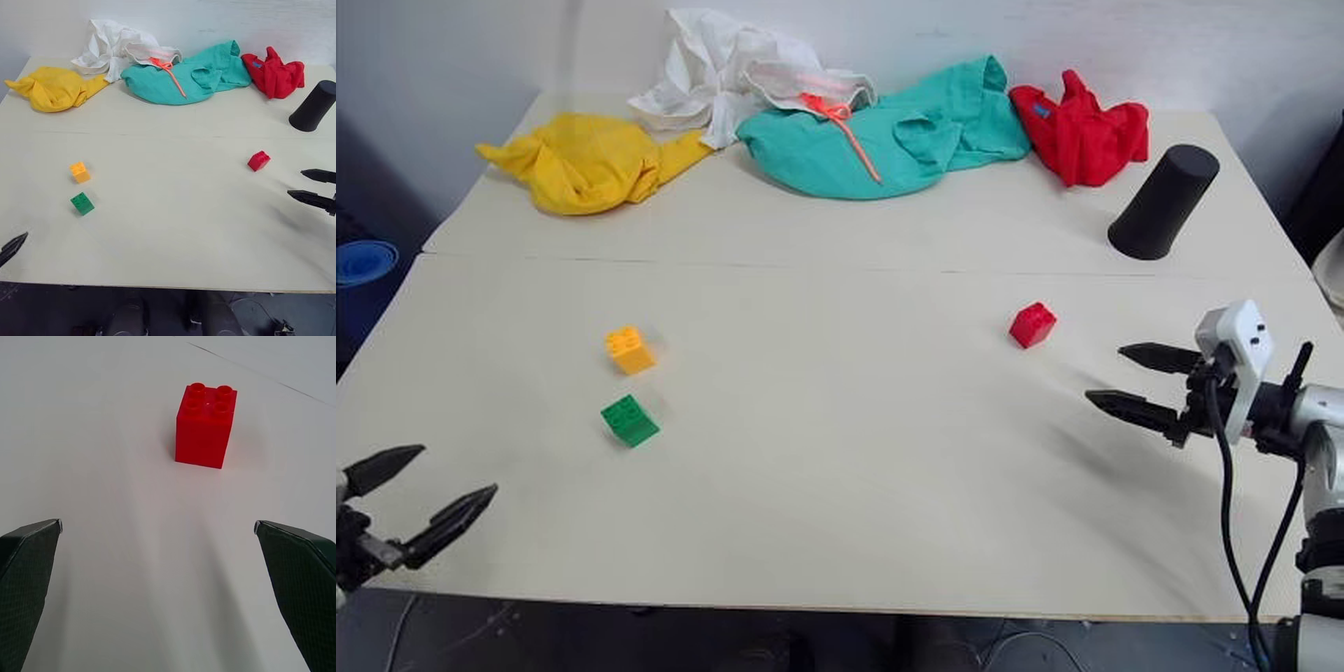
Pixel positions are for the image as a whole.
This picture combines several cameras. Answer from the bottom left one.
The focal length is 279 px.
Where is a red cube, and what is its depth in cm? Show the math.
Position in the image: (205, 424)
Opposite edges: (197, 465), (210, 387)
Apparent size = √((210 − 197)² + (465 − 387)²) = 79 px
Physical size ≈ 4.7 cm
Depth = focal length × physical size / apparent size = 279 × 4.7 / 79 = 16.6 cm
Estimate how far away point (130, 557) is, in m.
0.143
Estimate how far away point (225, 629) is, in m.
0.121
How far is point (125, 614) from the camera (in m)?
0.126
